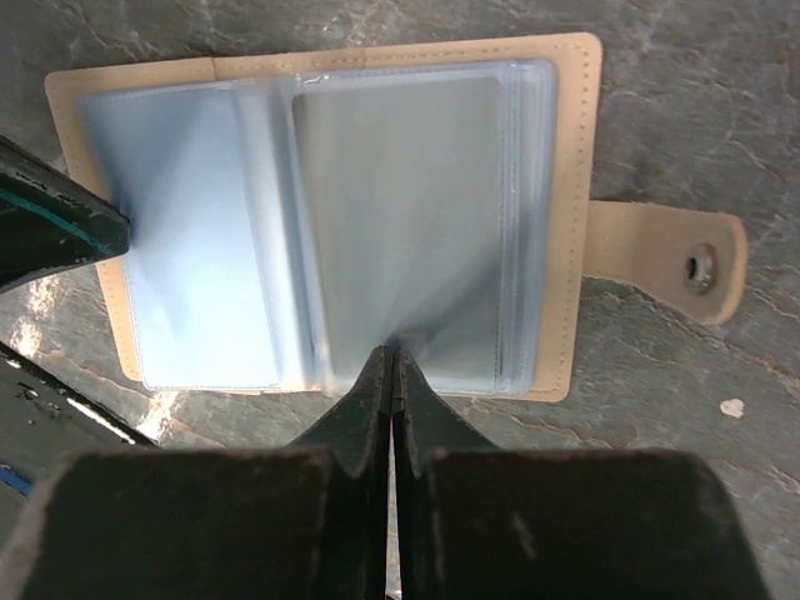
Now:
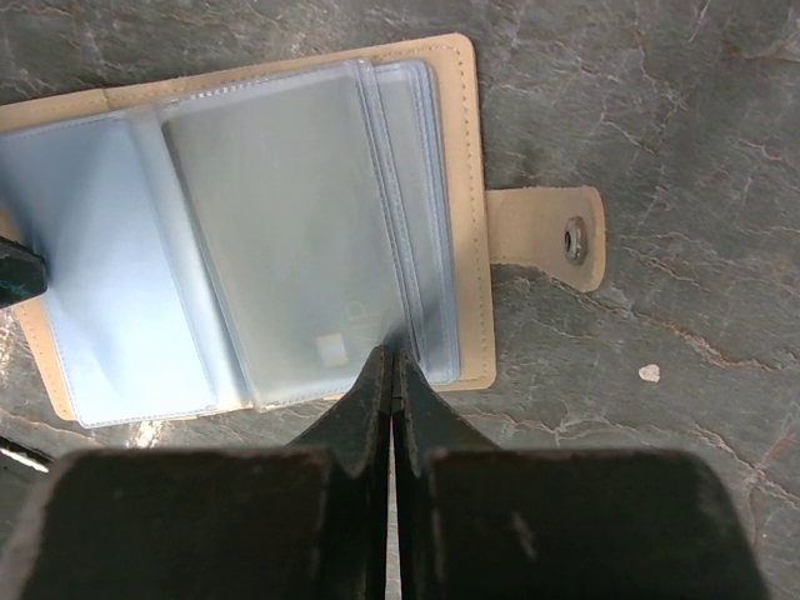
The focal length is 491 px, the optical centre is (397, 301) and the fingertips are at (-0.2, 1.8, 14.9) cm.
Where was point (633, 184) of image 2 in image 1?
[749, 209]
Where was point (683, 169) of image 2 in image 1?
out of view
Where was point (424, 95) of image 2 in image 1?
[547, 98]
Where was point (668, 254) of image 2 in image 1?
[775, 287]
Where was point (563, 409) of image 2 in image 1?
[632, 432]
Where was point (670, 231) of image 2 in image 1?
[782, 264]
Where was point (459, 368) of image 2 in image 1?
[532, 378]
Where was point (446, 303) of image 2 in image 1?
[531, 312]
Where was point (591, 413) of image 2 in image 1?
[662, 439]
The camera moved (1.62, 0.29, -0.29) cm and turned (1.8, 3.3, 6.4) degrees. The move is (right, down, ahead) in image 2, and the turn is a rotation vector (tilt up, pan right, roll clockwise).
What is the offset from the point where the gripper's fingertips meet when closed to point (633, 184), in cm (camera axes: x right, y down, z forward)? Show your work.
Match in image 1: (749, 209)
Lens distortion: small
Corrected for the turn = (749, 209) rotated by (-1.8, -3.3, -6.4) degrees = (695, 193)
Parallax in x = 695 - 633 = 62 px
Pixels from centre = 695 - 397 = 298 px
Depth = (focal length * move right - pixels from centre * move ahead) / parallax = (491 * 1.62 - 298 * (-0.29)) / 62 = (795.42 - (-86.42)) / 62 = 881.84 / 62 = 14.2 cm
Right of the camera = (x - centre x) * depth / focal length = (633 - 397) * 14.2 / 491 = 6.8 cm
Down from the camera = (y - centre y) * depth / focal length = (184 - 301) * 14.2 / 491 = -3.4 cm
From the fingertips = (right, down, depth) - fingertips = (6.8, -3.4, 14.2) - (-0.2, 1.8, 14.9) = (7.0, -5.2, -0.7) cm
If I closed now, would that point be between the fingertips? no
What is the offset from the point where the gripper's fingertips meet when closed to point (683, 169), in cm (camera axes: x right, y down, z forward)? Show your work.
Match in image 1: out of view, so can't triangulate
Depth by eye ~ 13.4 cm
Right of the camera = (x - centre x) * depth / focal length = (683 - 397) * 13.4 / 491 = 7.8 cm
Down from the camera = (y - centre y) * depth / focal length = (169 - 301) * 13.4 / 491 = -3.6 cm
From the fingertips = (right, down, depth) - fingertips = (7.8, -3.6, 13.4) - (-0.2, 1.8, 14.9) = (8.0, -5.4, -1.5) cm
If I closed now, would that point be between the fingertips? no
